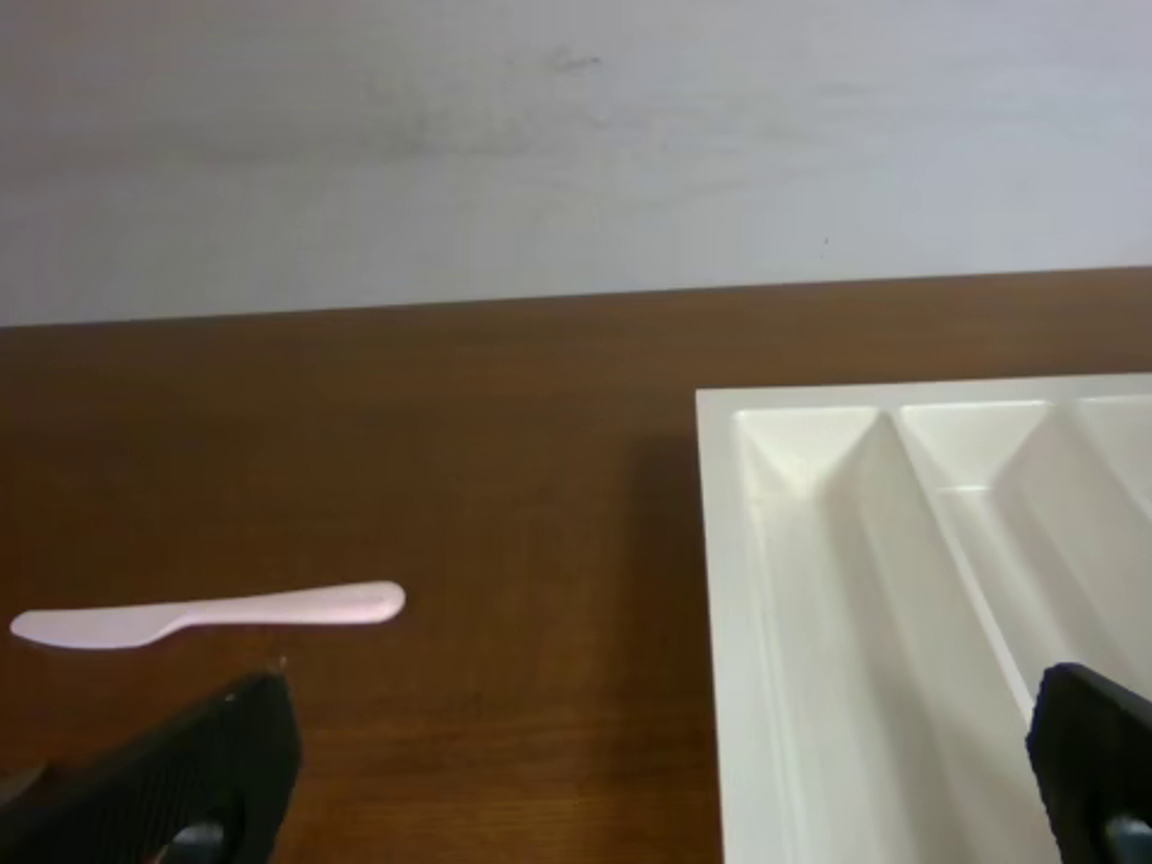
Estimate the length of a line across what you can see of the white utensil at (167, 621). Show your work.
Actual span ≈ 16.9 cm
Edge pixels: (18, 634), (401, 601)
Apparent span = √((401 - 18)² + (634 - 601)²) = 384 px
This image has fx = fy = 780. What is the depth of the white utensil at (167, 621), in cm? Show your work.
Distance = focal length · actual span / apparent span = 780 · 16.9 / 384 = 34.3 cm
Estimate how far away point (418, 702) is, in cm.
30.1
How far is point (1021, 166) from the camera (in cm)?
58.0
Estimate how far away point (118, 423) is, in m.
0.483
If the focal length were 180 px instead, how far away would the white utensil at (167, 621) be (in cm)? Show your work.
Distance = focal length · actual span / apparent span = 180 · 16.9 / 384 = 7.9 cm
